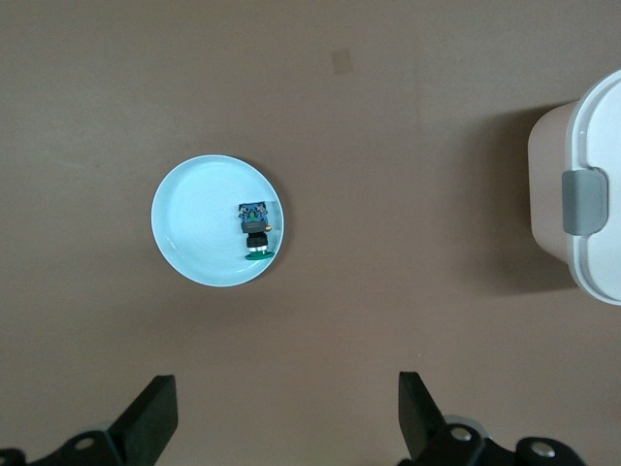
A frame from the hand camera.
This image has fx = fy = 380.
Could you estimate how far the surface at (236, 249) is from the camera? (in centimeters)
~54.2 centimeters
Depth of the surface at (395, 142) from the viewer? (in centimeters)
~50.5 centimeters
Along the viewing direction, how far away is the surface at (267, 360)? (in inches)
~22.9 inches
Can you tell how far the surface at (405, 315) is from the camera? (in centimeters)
~55.7 centimeters
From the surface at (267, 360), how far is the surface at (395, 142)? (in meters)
~0.374 meters
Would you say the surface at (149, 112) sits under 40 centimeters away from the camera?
no
